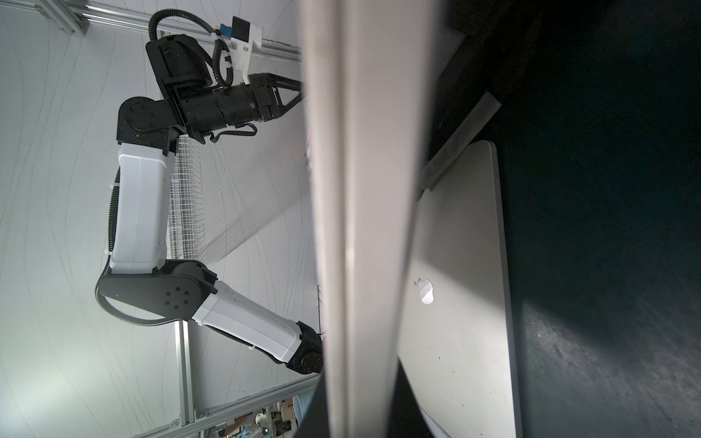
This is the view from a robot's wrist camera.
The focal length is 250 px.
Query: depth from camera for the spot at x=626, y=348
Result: Looks like 15.5 cm.
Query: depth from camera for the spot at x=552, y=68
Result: Looks like 18.5 cm.
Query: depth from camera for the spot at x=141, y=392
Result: Looks like 63.7 cm.
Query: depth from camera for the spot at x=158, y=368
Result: Looks like 65.2 cm.
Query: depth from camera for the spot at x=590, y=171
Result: Looks like 16.7 cm.
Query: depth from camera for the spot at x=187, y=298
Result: Looks like 37.9 cm.
